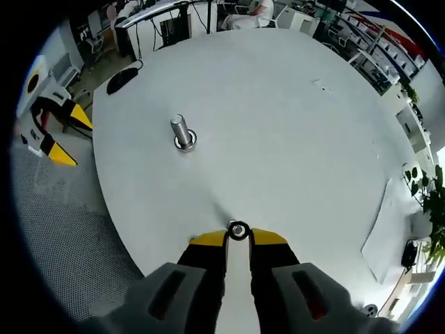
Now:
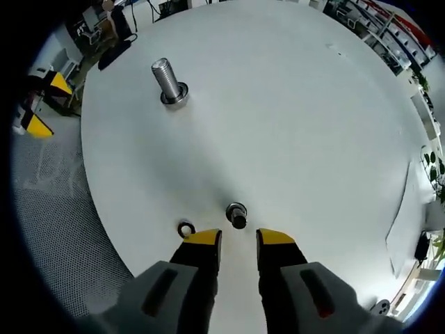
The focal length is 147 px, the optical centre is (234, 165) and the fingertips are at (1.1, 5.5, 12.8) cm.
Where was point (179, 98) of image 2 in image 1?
[189, 145]
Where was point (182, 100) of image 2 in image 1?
[192, 146]
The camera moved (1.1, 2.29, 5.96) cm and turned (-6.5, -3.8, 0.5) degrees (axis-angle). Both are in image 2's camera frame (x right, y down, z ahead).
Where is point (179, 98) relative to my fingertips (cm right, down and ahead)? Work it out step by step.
Match in image 1: (189, 145)
Lens distortion: too large to triangulate
Estimated depth ~ 15.1 cm
Right of the camera ~ -6.5 cm
Down from the camera ~ -7.9 cm
Offset = (right, down, depth) - fingertips = (-6.5, -7.9, 15.1) - (1.1, 5.5, 12.8) = (-7.6, -13.4, 2.3) cm
Between the fingers? no
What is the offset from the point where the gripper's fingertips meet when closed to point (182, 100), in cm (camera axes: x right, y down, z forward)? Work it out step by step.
Match in image 1: (192, 146)
Lens distortion: too large to triangulate
Estimated depth ~ 15.3 cm
Right of the camera ~ -6.1 cm
Down from the camera ~ -7.6 cm
Offset = (right, down, depth) - fingertips = (-6.1, -7.6, 15.3) - (1.1, 5.5, 12.8) = (-7.2, -13.1, 2.5) cm
Between the fingers? no
